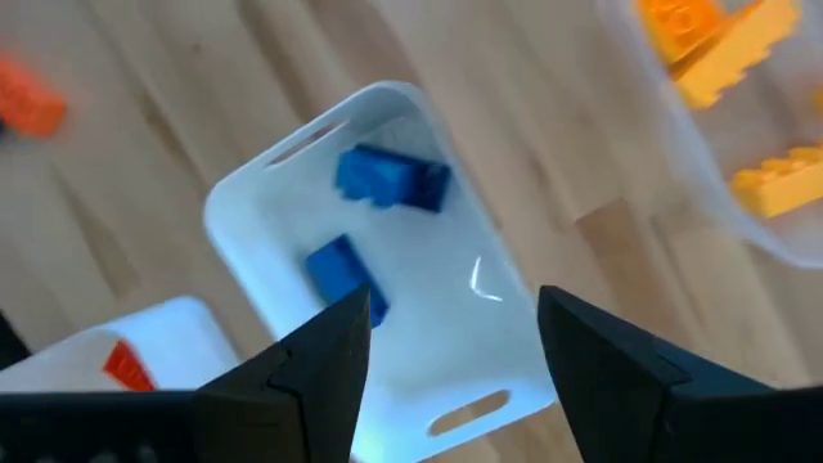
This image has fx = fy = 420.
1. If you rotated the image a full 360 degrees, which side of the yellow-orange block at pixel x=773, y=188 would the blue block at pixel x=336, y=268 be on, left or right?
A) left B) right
A) left
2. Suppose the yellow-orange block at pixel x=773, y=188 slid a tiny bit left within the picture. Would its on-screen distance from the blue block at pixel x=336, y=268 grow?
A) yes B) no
B) no
